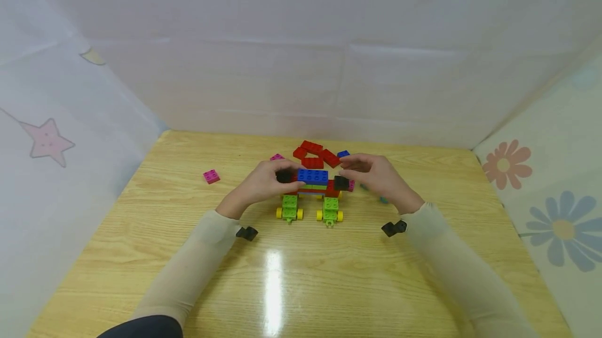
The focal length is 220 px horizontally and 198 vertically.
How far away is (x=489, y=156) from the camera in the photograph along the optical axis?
0.654m

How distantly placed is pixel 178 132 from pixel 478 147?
36.92 inches

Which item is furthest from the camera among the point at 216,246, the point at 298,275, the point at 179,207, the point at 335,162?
the point at 335,162

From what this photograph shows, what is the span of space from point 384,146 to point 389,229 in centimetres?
31.7

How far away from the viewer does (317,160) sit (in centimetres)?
63.4

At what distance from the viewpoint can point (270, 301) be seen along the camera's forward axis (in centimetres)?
43.1

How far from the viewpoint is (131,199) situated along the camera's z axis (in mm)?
551

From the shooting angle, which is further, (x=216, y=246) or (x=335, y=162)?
(x=335, y=162)

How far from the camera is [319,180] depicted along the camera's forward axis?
460 millimetres

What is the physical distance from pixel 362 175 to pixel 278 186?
166mm

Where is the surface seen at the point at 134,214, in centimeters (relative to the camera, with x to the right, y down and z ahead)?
(-40.7, 12.0, 52.5)

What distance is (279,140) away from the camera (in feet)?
2.273

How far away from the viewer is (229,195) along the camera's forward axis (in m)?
0.422

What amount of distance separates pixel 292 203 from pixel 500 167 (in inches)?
22.68

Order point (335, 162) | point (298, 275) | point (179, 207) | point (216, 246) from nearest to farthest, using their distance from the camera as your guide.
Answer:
point (216, 246), point (298, 275), point (179, 207), point (335, 162)

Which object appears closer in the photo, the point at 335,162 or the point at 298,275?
the point at 298,275

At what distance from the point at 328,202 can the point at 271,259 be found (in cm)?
18.0

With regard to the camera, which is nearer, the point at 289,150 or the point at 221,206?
the point at 221,206

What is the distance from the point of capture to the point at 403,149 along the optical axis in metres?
0.688

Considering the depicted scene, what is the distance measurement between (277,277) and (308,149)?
0.379 meters

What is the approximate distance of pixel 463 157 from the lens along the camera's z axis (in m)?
0.688

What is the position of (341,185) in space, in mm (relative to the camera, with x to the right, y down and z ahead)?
(73, 40, 486)

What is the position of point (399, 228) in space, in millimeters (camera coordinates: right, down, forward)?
(173, 126, 422)
